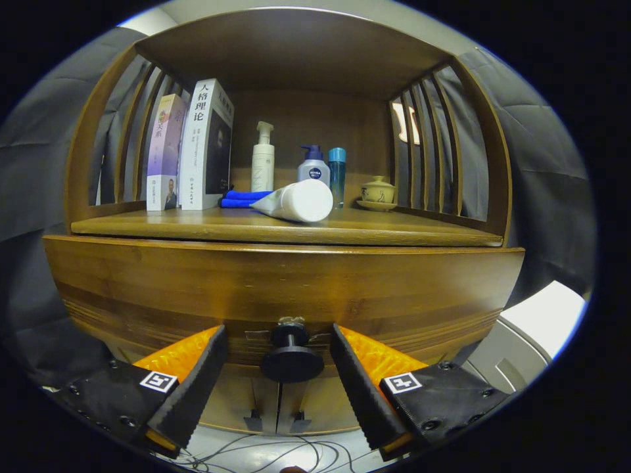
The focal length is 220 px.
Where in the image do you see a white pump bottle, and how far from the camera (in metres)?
[263, 159], 0.372 metres

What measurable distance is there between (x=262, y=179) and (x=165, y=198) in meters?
0.18

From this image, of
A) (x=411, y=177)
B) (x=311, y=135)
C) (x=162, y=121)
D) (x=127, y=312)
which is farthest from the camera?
(x=311, y=135)

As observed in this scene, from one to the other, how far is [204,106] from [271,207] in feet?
0.77

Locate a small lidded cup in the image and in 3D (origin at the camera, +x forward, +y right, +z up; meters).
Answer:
[378, 193], at (0.416, 0.128, 0.099)

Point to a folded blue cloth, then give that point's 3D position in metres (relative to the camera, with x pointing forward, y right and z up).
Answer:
[244,197], at (0.321, -0.110, 0.072)

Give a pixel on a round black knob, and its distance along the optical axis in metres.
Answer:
(291, 357), 0.113 metres

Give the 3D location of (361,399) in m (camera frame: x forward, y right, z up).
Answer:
(0.071, 0.026, -0.087)

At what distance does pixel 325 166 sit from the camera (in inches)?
15.23

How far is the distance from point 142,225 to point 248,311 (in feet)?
0.39

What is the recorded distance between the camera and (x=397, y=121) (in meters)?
0.46

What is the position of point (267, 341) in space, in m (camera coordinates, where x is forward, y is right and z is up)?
(0.144, -0.035, -0.093)

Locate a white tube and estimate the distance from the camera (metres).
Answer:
[296, 200], 0.161 metres

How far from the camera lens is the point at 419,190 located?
0.41m

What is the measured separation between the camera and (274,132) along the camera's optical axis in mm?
462

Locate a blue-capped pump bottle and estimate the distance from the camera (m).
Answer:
(313, 165), 0.379 m

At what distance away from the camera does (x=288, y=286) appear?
13.7 cm

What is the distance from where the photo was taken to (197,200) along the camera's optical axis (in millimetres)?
271

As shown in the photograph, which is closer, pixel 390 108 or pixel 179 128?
pixel 179 128

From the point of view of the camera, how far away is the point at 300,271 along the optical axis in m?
0.14

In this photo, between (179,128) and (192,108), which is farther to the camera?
(179,128)

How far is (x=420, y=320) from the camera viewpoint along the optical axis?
162 mm

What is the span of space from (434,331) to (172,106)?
49.6cm
